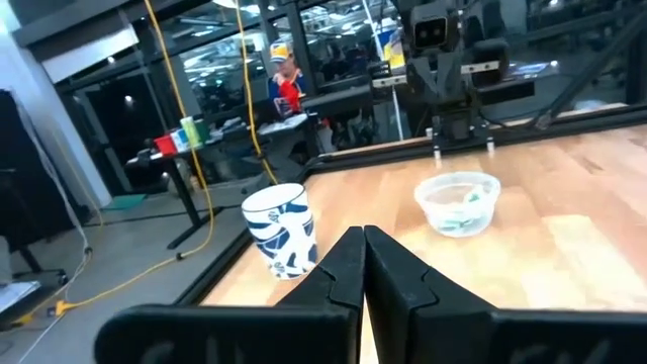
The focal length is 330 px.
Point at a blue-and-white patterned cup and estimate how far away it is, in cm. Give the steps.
Pixel: (277, 213)
Edges: (255, 241), (313, 222)
Apparent span = √((313 − 255)² + (241 − 222)²) = 61 px
Actual span ≈ 7.6 cm
Distance = focal length × actual span ÷ apparent span = 330 × 7.6 ÷ 61 = 41.1 cm
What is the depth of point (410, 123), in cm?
107.4
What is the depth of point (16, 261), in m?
3.136
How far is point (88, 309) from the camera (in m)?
2.255
